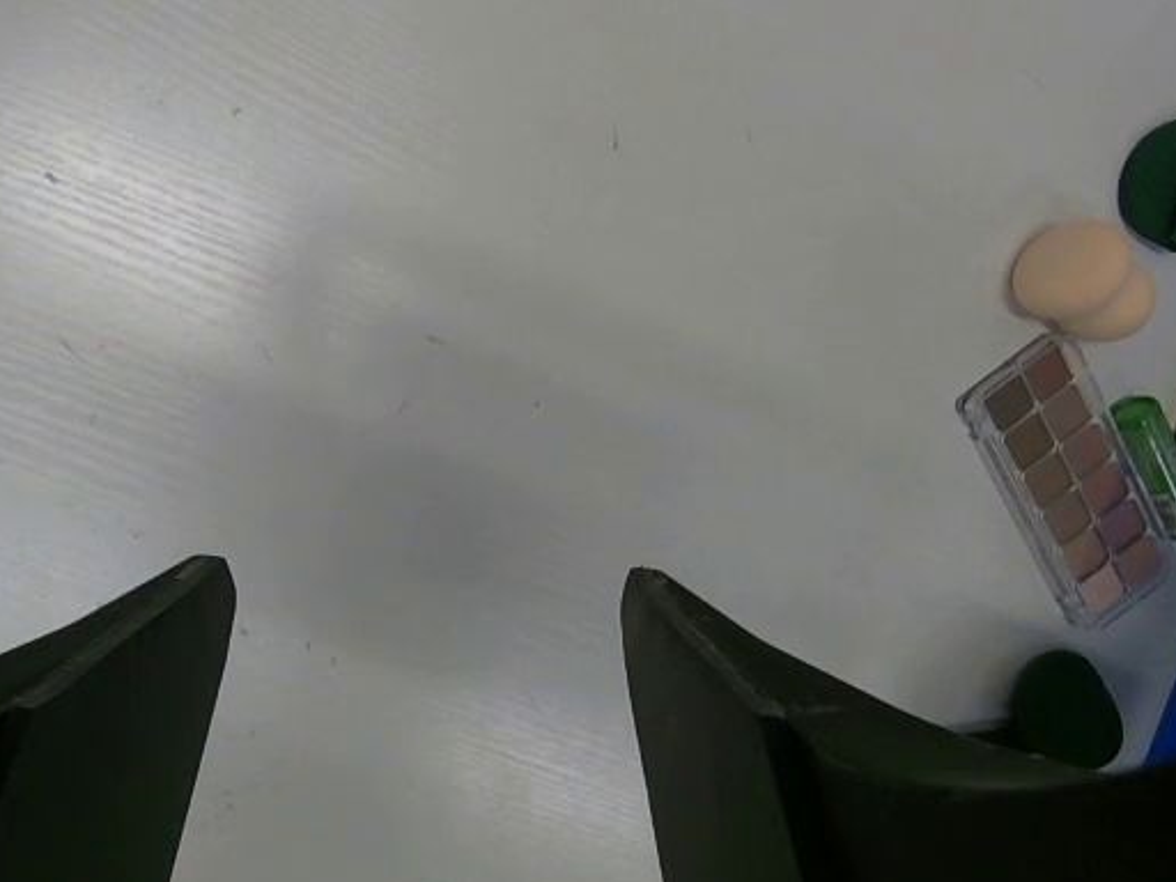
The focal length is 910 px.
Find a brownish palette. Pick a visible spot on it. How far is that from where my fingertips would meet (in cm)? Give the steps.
Where the fingertips would meet: at (420, 582), depth ≈ 14.9 cm
Brownish palette: at (1037, 416), depth ≈ 37.3 cm
Ahead = object depth − fingertip depth = 37.3 − 14.9 = 22.4 cm
Right of the fingertips ≈ 24.8 cm
Down from the fingertips ≈ -4.4 cm
Total distance = √(ahead² + right² + down²) = √(22.4² + 24.8² + (-4.4)²) = 33.7 cm
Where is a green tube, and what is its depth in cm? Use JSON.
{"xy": [1142, 426], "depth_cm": 37.5}
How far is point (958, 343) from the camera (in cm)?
36.5
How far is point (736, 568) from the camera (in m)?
0.369
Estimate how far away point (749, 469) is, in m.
0.361
